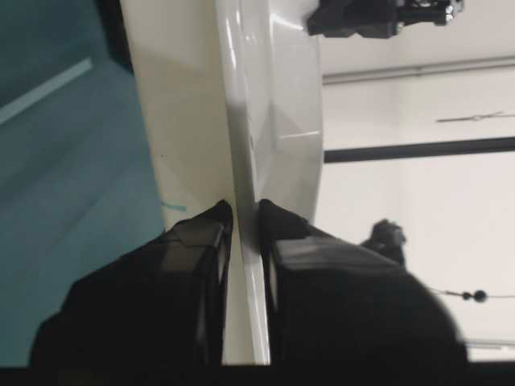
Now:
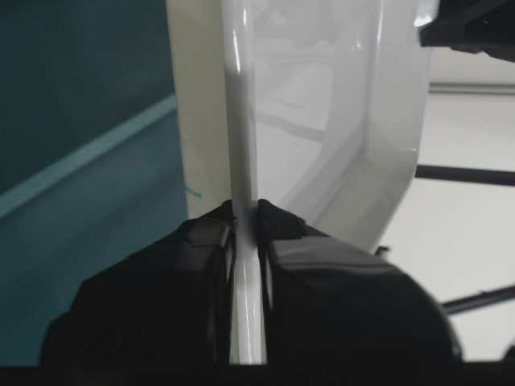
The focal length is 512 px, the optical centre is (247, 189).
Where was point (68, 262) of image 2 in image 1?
out of view
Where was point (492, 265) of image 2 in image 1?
[341, 233]
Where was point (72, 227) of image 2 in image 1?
out of view
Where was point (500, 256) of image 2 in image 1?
[346, 224]
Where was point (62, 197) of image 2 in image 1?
out of view
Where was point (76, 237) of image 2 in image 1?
out of view
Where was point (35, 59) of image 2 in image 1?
out of view
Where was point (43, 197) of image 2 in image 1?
out of view
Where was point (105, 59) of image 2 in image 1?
out of view
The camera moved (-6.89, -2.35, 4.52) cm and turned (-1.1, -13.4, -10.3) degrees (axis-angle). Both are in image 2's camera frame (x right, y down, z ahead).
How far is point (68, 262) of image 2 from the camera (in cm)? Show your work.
In image 1: out of view, so can't triangulate
Depth ≈ 32.2 cm
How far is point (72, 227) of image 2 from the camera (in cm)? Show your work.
In image 1: out of view, so can't triangulate
Depth ≈ 32.1 cm
